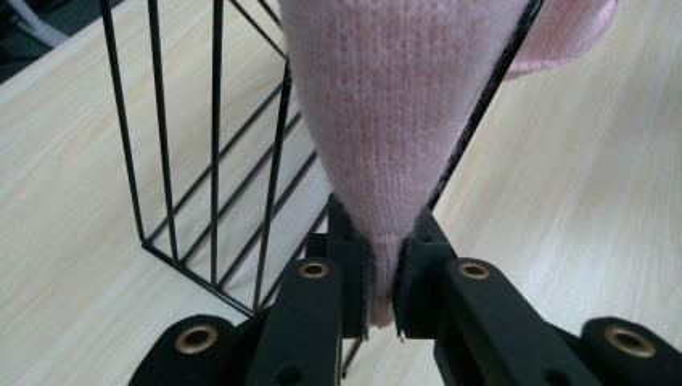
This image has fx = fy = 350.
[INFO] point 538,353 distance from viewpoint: 0.05m
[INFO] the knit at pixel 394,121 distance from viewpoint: 0.06m
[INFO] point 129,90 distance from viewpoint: 0.31m
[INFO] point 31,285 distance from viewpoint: 0.24m
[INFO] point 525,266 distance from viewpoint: 0.24m
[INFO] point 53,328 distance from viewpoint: 0.22m
